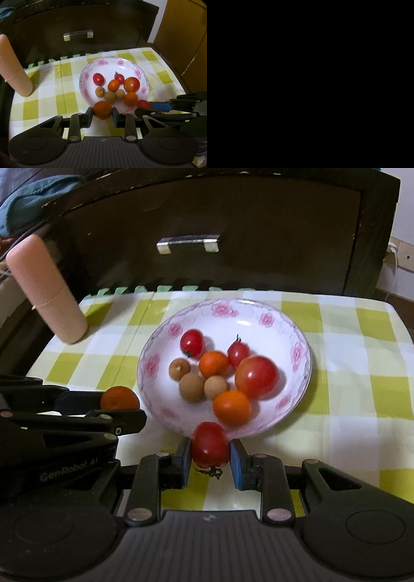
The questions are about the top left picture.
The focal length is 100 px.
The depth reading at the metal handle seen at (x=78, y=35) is 251 mm.
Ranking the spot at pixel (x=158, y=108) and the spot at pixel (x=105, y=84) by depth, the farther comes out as the spot at pixel (x=105, y=84).
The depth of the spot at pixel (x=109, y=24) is 259 mm.
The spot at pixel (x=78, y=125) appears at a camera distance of 81 mm.
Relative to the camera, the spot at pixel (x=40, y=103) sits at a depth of 219 mm.
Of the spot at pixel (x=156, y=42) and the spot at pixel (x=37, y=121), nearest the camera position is the spot at pixel (x=37, y=121).
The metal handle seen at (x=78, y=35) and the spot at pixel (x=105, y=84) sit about 168 mm from each other.
